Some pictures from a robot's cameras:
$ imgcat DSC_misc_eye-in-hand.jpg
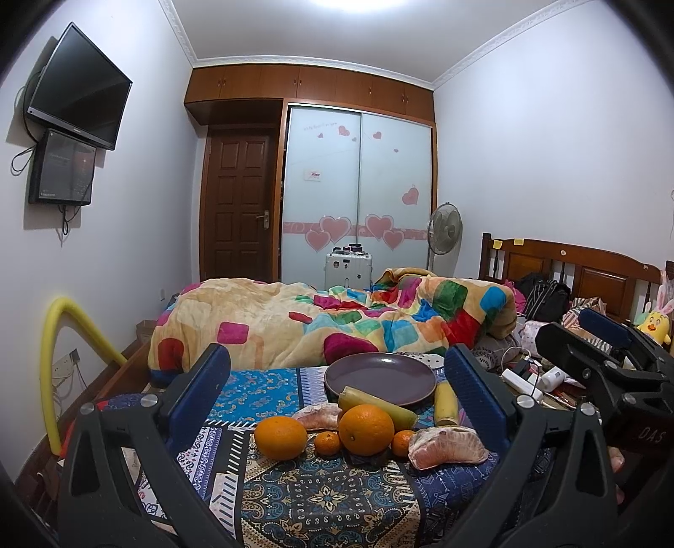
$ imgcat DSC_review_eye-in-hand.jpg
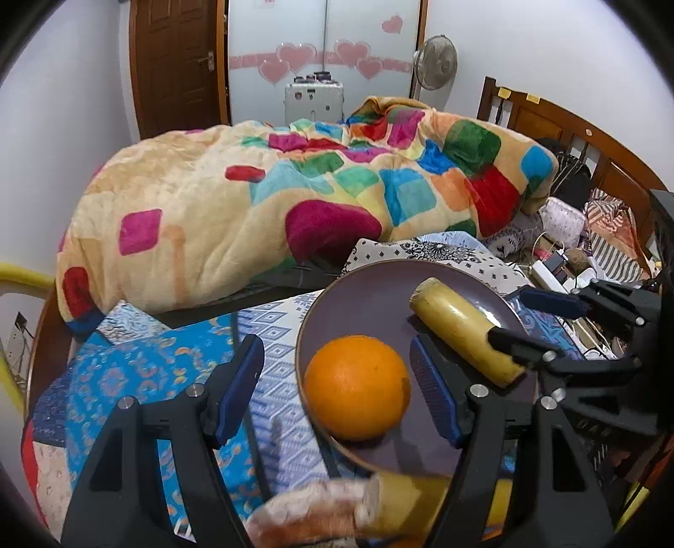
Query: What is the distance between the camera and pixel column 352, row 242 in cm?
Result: 38.0 centimeters.
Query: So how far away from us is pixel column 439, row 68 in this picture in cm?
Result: 117.4 centimeters.
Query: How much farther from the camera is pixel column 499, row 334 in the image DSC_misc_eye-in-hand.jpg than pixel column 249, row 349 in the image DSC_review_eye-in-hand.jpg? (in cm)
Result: 72.2 centimeters.
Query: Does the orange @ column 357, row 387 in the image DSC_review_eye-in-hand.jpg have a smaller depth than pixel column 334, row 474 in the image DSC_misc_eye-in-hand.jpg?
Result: Yes.
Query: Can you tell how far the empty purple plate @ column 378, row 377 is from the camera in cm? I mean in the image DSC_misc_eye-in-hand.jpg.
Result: 44.5 centimeters.
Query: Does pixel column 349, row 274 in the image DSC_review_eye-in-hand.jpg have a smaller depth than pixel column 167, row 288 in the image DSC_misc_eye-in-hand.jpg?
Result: Yes.
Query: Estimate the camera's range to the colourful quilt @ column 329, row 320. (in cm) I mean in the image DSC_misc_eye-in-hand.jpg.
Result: 76.9 centimeters.
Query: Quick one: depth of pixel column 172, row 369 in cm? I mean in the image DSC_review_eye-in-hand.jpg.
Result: 17.0 centimeters.
